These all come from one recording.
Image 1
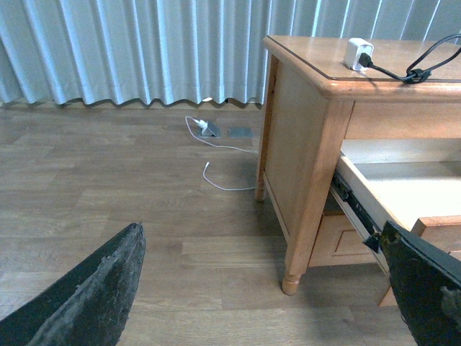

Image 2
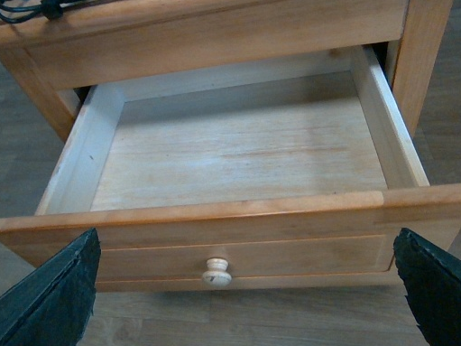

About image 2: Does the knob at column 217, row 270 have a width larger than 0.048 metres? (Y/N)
N
